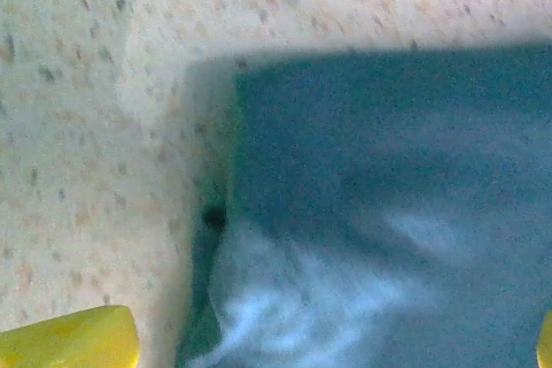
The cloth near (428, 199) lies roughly 6.0cm from the fingertips.
